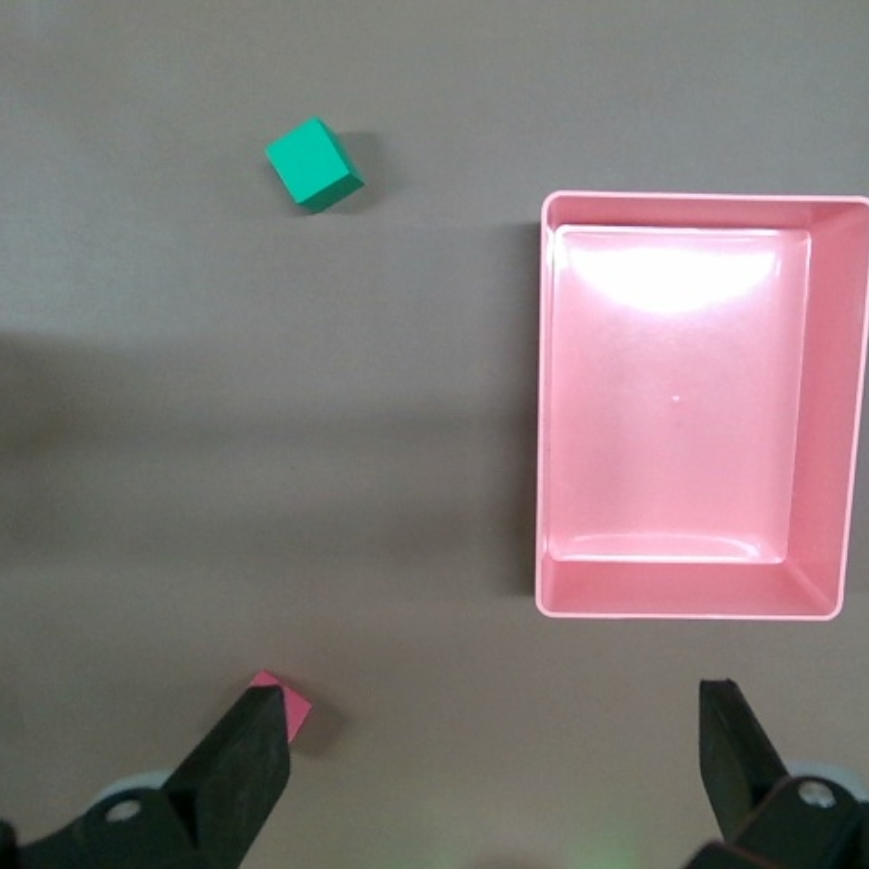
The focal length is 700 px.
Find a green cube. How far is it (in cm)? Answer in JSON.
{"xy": [308, 158], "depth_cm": 54.1}
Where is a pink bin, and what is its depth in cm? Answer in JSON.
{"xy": [706, 317], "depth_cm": 60.3}
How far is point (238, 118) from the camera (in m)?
0.578
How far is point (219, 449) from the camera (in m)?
0.630
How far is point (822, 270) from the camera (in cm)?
57.1
